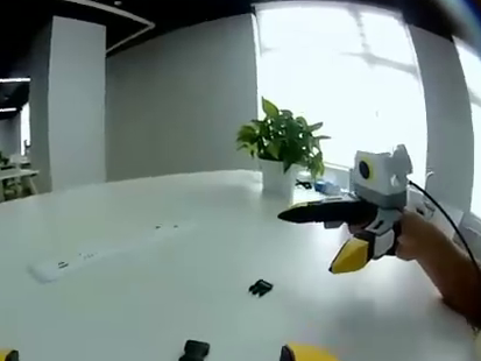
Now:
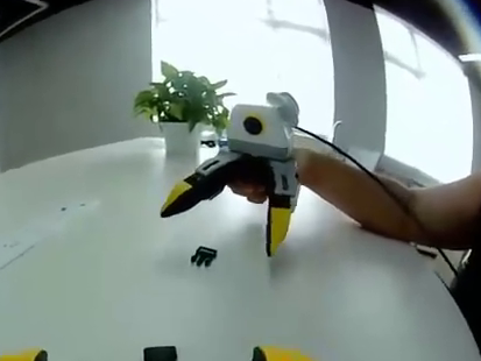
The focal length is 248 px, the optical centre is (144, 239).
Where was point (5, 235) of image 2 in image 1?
[104, 239]
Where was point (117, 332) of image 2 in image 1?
[175, 327]
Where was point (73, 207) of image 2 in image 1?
[167, 227]
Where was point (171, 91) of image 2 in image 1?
[271, 129]
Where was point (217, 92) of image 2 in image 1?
[313, 134]
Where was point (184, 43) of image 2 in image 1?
[287, 76]
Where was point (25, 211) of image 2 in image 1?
[124, 222]
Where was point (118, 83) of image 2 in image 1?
[224, 111]
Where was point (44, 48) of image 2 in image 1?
[153, 68]
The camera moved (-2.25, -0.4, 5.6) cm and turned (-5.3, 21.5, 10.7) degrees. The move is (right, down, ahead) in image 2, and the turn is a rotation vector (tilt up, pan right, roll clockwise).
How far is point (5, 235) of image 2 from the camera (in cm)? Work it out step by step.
Match in image 1: (104, 239)
Lens distortion: too large to triangulate
Depth ≈ 31.4 cm
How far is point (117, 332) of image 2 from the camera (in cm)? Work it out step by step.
Match in image 1: (175, 327)
Lens distortion: too large to triangulate
Depth ≈ 16.7 cm
